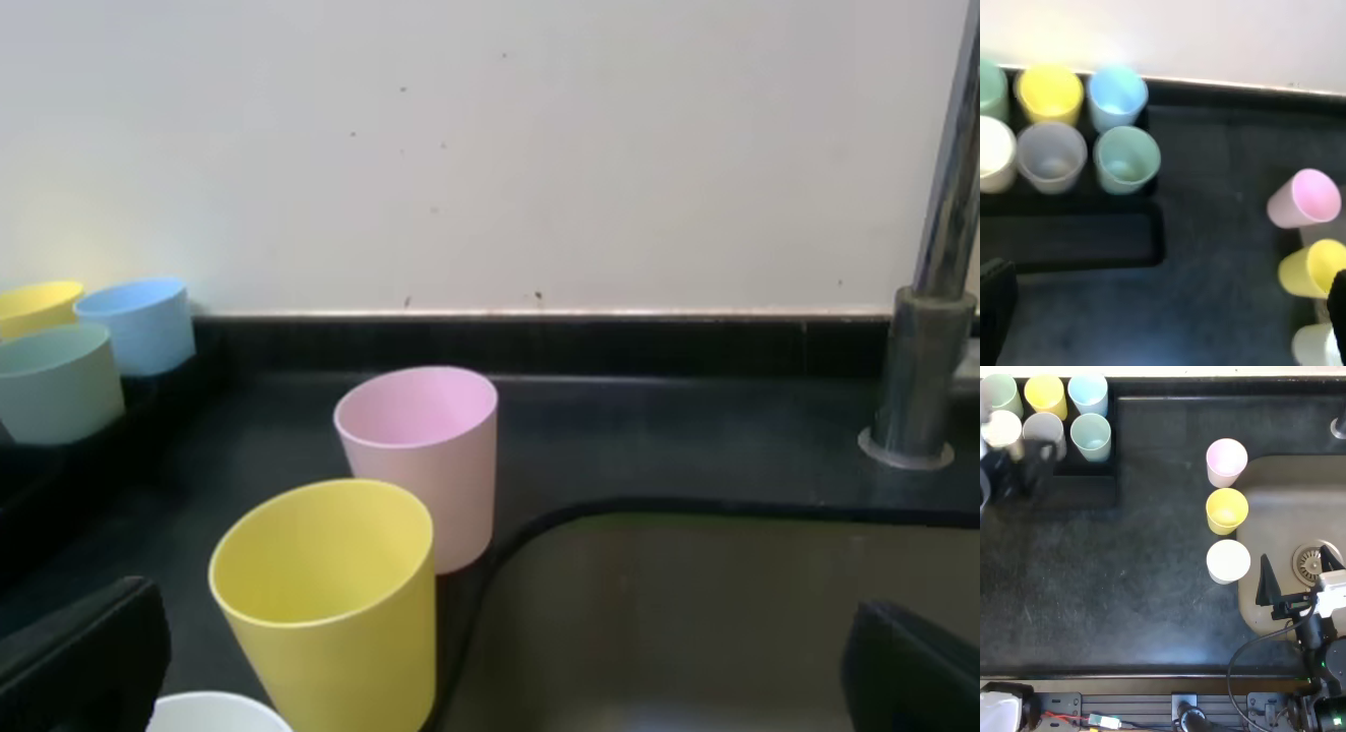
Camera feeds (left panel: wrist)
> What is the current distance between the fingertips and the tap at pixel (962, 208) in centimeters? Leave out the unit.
34.2
